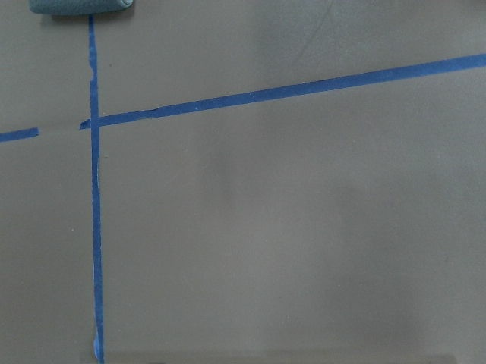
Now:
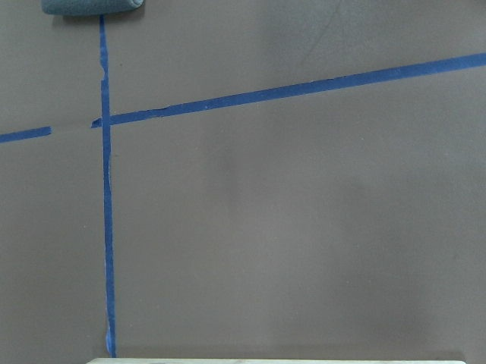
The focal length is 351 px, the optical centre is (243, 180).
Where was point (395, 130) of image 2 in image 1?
[387, 133]
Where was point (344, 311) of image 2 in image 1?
[336, 315]
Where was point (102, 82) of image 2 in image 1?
[91, 82]
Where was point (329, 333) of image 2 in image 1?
[320, 338]
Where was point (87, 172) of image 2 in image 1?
[75, 174]
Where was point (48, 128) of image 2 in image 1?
[36, 129]
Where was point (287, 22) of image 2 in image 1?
[278, 23]
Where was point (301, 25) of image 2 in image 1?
[293, 26]
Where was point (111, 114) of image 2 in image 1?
[100, 115]
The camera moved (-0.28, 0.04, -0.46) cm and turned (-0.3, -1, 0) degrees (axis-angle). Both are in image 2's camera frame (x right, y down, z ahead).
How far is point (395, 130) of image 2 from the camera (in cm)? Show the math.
Same point in image 1: (387, 133)
Lens distortion: small
With the camera's turn undone = (387, 133) rotated by (0.3, 1, 0) degrees = (394, 131)
Parallax in x = 394 − 395 = -1 px, too small to triangulate
Depth ≈ 28.9 cm
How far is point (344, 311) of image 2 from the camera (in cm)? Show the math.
Same point in image 1: (336, 315)
Lens distortion: small
With the camera's turn undone = (336, 315) rotated by (0.3, 1, 0) degrees = (342, 314)
Parallax in y = 314 − 311 = 3 px, too small to triangulate
Depth ≈ 29.0 cm
